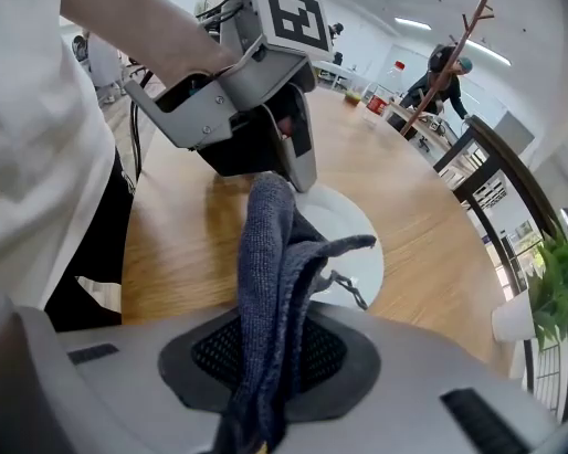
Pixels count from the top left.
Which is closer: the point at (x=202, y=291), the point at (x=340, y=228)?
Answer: point at (x=202, y=291)
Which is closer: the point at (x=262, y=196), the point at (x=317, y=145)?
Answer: point at (x=262, y=196)
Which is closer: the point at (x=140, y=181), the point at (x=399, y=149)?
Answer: point at (x=140, y=181)
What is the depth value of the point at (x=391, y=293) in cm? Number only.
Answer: 16.9
